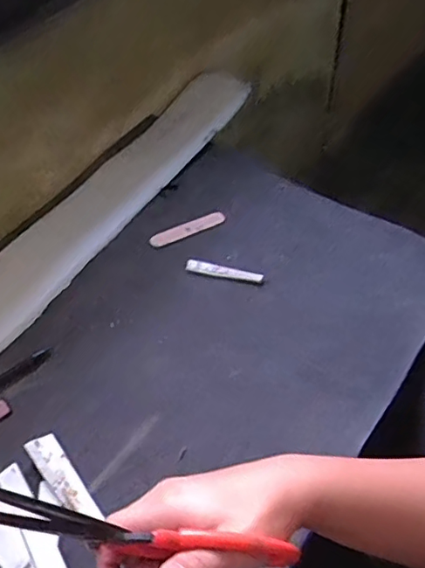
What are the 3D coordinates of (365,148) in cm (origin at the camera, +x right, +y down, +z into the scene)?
(39.6, -35.1, 144.8)

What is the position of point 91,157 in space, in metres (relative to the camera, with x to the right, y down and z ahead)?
(-0.156, -0.161, 0.696)

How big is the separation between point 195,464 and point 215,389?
0.072 m

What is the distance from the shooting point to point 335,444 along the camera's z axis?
0.454 metres

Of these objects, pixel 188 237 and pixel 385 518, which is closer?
pixel 385 518

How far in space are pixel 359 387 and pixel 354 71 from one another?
97.8cm

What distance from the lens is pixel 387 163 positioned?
1.425 metres

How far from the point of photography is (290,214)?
0.624 m

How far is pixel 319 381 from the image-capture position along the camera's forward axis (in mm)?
496

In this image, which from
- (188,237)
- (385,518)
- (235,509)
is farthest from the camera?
(188,237)

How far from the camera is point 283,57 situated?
48.52 inches

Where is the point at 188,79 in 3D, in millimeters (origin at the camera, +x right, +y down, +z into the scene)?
(-34, -276, 748)

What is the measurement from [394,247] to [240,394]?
0.774 feet

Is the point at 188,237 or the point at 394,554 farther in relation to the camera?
the point at 188,237

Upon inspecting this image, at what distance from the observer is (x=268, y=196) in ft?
2.127

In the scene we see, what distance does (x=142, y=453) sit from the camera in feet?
1.502

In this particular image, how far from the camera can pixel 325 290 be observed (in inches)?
21.83

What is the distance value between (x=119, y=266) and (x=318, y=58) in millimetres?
828

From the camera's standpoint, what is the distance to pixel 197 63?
758 mm

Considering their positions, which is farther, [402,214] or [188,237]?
[402,214]

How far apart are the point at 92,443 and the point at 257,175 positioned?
0.376m

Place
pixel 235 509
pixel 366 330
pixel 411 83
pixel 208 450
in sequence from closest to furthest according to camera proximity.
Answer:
1. pixel 235 509
2. pixel 208 450
3. pixel 366 330
4. pixel 411 83

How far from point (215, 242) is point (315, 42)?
0.725 metres
